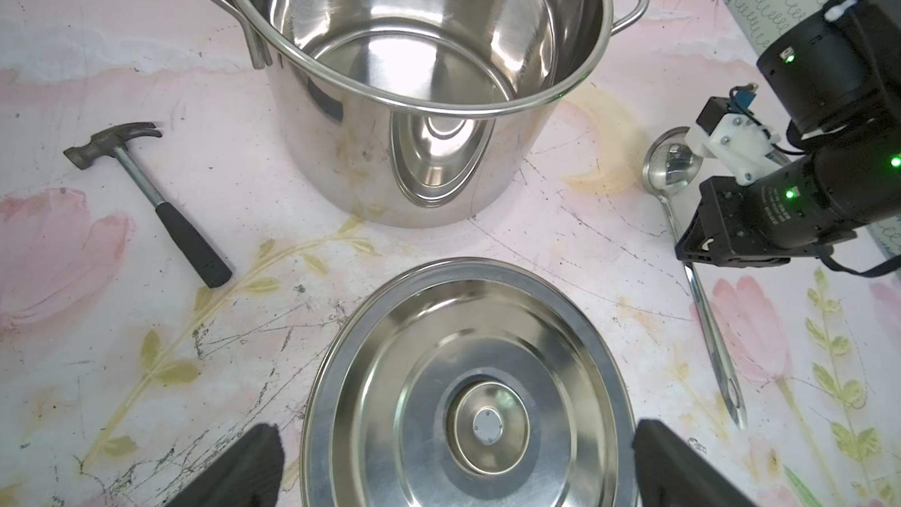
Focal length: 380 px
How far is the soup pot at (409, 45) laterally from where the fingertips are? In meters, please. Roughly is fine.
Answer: left by 0.05 m
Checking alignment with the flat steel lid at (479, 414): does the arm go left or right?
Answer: right
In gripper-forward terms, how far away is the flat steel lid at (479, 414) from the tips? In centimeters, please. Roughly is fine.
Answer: about 14 cm
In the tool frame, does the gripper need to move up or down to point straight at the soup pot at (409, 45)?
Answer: up
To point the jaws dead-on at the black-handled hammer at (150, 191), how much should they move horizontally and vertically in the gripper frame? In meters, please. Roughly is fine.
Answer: left by 0.25 m, then down by 0.03 m
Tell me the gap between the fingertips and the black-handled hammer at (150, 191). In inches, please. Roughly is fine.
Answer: about 13 in
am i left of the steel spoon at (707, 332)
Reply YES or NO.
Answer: YES
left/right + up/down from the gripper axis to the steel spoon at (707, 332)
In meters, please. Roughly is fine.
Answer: right by 0.25 m, then down by 0.17 m
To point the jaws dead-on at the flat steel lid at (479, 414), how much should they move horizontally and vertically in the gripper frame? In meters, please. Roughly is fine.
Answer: right by 0.02 m, then down by 0.16 m
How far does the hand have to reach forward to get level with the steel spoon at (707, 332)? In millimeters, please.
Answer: about 230 mm
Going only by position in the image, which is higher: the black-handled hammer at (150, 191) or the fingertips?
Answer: the black-handled hammer at (150, 191)
